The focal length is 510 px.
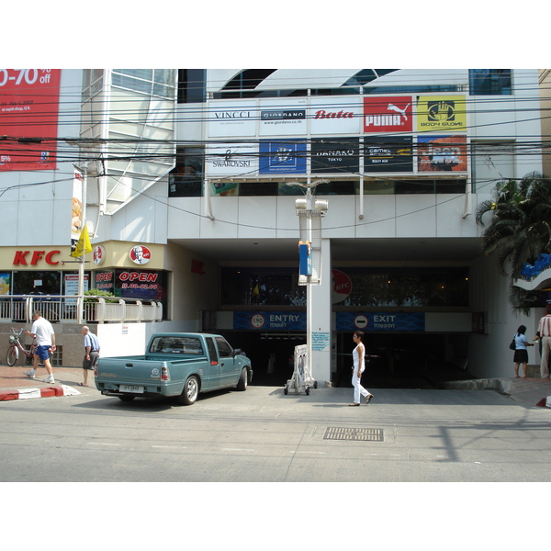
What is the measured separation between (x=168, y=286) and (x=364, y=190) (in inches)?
355

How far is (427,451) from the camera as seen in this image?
25.0 feet

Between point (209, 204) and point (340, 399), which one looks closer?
point (340, 399)

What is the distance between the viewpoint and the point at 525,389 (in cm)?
1378

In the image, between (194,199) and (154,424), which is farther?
(194,199)

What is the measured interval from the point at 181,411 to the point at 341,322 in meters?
17.1

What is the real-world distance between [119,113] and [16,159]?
22.0 ft

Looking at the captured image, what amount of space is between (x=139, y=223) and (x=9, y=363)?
7024 millimetres

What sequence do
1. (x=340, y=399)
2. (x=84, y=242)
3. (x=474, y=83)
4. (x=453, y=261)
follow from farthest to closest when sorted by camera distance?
(x=453, y=261) > (x=474, y=83) > (x=84, y=242) > (x=340, y=399)

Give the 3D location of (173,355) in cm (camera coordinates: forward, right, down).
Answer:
(1236, -248, 195)

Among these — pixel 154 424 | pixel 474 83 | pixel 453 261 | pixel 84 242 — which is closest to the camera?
pixel 154 424

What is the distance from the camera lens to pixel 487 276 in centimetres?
2309

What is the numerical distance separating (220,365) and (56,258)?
1326cm

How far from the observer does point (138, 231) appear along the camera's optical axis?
792 inches

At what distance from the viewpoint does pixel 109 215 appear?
19.5 meters

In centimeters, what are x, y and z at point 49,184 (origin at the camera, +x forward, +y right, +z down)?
(2273, -1009, -407)

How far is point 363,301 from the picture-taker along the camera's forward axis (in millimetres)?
28188

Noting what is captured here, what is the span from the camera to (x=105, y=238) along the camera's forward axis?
1998 centimetres

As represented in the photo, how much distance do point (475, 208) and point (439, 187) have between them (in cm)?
153

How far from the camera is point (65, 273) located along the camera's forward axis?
75.2 ft

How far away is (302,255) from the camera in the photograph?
588 inches

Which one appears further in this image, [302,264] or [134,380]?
[302,264]

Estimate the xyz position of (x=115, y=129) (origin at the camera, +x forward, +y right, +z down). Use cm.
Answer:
(1942, -610, -554)
